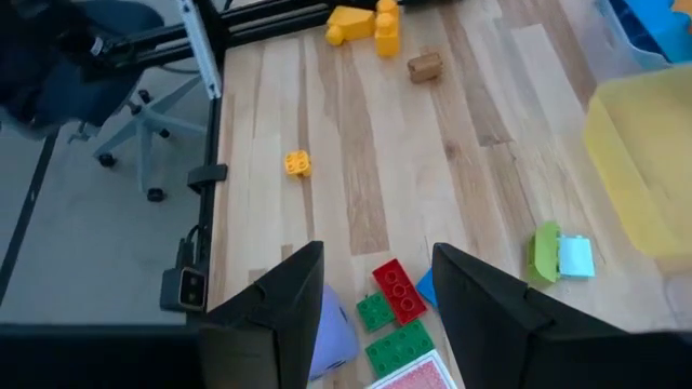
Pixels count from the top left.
> how wide the green brick at [404, 345] is?
A. 3.1 cm
B. 5.3 cm
C. 1.8 cm
D. 1.0 cm
A
> What size is the green brick at [404, 345] along its longest edge?
A. 3.8 cm
B. 6.4 cm
B
> what depth is the pink-backed card at
A. 8.4 cm
B. 33.7 cm
C. 67.7 cm
D. 16.8 cm
B
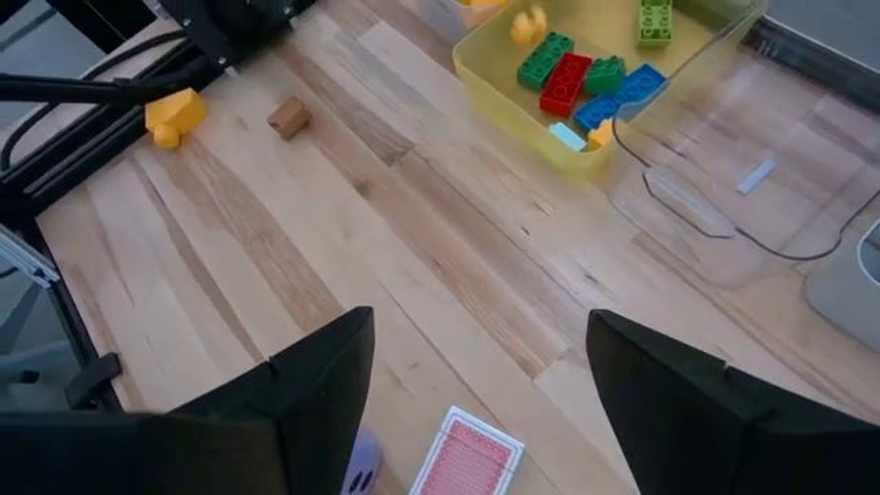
> what depth is the green brick at [607, 74] at
A. 22.6 cm
B. 5.8 cm
C. 11.4 cm
D. 44.8 cm
D
